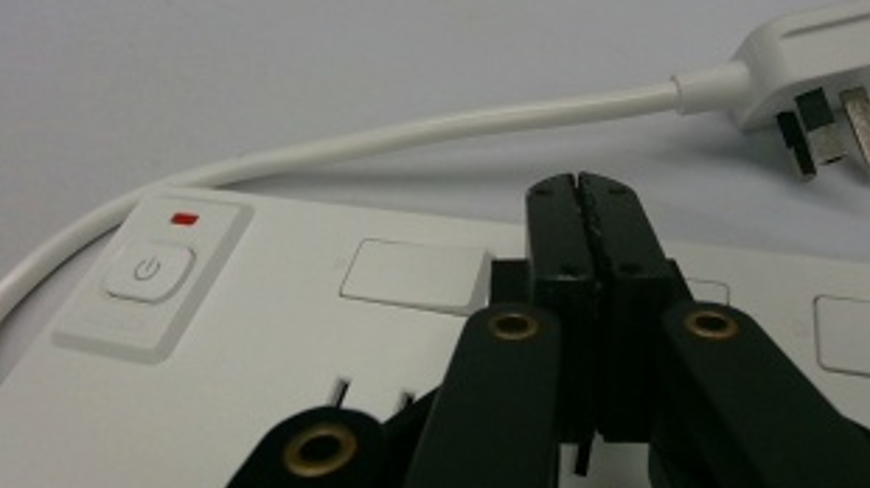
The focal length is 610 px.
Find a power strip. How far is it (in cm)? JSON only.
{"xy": [262, 307], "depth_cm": 12.0}
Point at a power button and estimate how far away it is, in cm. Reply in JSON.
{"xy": [147, 276], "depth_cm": 12.7}
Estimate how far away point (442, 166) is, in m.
0.171
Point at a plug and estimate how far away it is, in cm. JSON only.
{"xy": [806, 68], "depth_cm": 13.5}
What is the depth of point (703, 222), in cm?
14.9
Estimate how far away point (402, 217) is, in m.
0.130
